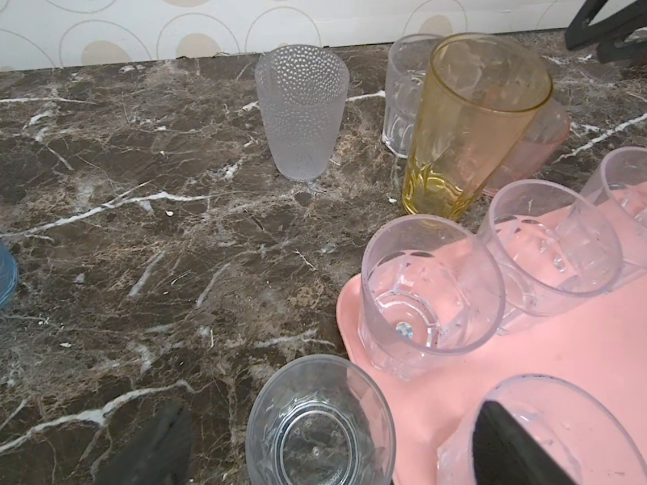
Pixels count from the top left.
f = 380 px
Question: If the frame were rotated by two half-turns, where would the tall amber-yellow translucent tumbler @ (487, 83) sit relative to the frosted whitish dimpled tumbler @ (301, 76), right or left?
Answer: right

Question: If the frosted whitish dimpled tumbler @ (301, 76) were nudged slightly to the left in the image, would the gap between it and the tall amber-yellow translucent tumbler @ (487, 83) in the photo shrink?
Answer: no

